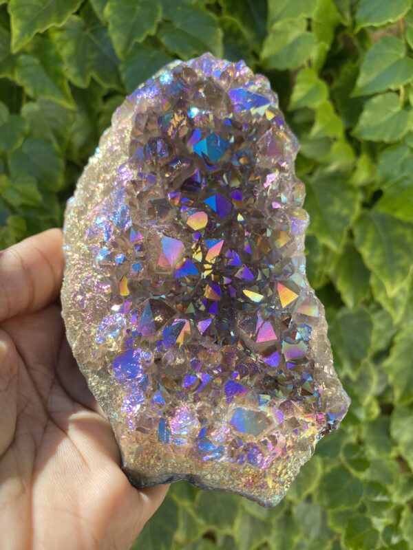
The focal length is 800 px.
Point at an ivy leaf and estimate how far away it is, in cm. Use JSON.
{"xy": [87, 51], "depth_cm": 46.6}
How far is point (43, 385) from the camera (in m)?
0.43
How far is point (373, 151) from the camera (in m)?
0.50
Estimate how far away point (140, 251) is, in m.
0.37
